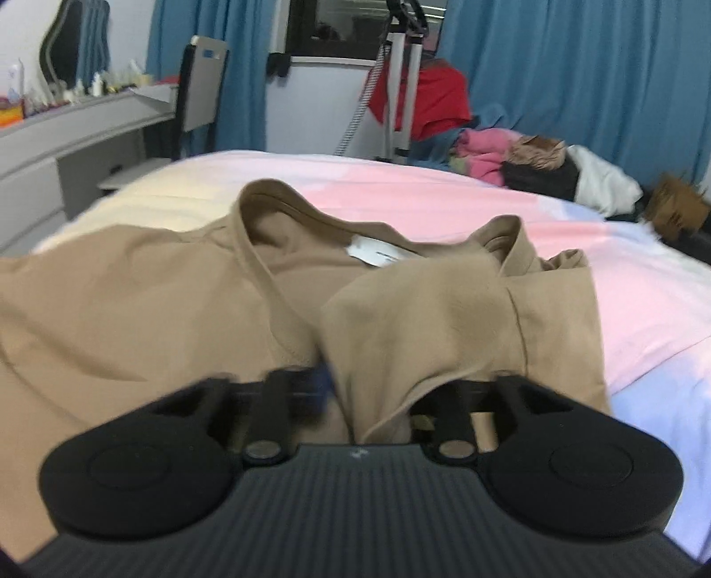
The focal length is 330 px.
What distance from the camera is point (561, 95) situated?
1.204 metres

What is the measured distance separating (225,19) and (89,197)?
3.629 ft

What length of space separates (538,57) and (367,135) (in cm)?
92.7

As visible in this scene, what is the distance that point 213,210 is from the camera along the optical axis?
0.984 feet

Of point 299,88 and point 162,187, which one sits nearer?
point 162,187

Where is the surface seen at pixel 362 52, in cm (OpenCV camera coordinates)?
(0.1, -113.6, 137.1)

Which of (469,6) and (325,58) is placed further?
(325,58)

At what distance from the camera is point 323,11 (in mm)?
1316

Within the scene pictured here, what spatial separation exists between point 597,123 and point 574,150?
0.526 metres

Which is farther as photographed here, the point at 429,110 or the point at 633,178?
the point at 633,178

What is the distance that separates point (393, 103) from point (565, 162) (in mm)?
656

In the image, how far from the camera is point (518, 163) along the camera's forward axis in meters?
1.068

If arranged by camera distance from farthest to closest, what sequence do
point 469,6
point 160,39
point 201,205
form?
point 160,39, point 469,6, point 201,205

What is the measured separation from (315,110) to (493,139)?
873 millimetres

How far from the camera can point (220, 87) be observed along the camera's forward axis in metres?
1.156

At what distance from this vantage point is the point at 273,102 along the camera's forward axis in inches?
58.59

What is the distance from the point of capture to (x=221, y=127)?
4.768ft

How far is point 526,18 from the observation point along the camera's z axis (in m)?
0.992

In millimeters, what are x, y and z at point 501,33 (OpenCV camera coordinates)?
(614, -1091, 1062)

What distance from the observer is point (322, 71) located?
1.387 metres

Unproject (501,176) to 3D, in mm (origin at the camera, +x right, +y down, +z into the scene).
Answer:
(509, -378, 1098)

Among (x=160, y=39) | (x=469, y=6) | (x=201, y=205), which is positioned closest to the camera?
(x=201, y=205)

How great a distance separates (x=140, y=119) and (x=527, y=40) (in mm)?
1718
